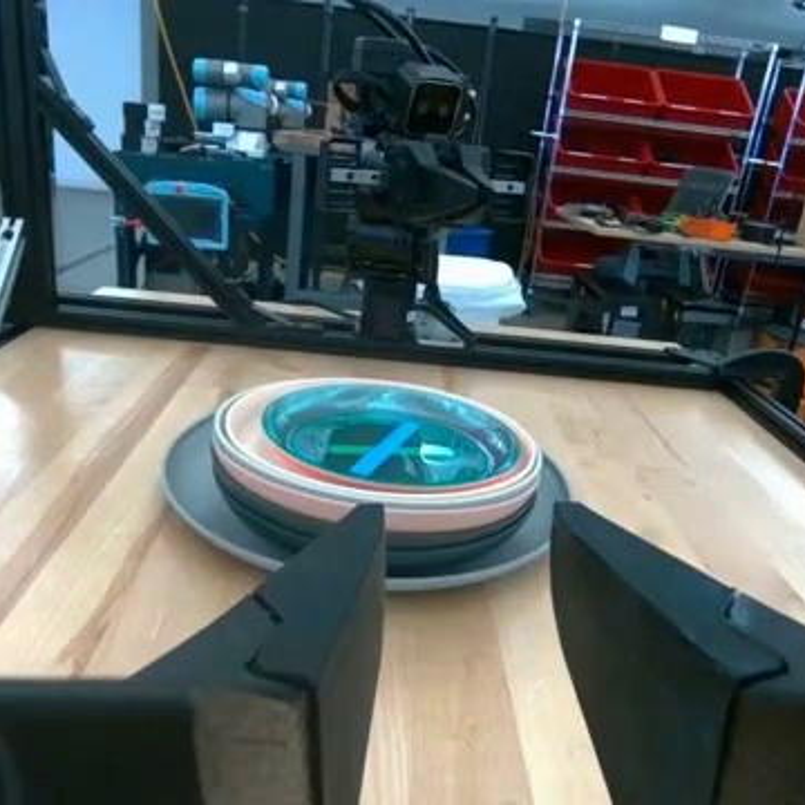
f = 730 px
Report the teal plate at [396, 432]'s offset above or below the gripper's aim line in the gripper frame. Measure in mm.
down: 124 millimetres
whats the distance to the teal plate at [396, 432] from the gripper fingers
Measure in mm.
around 358 millimetres
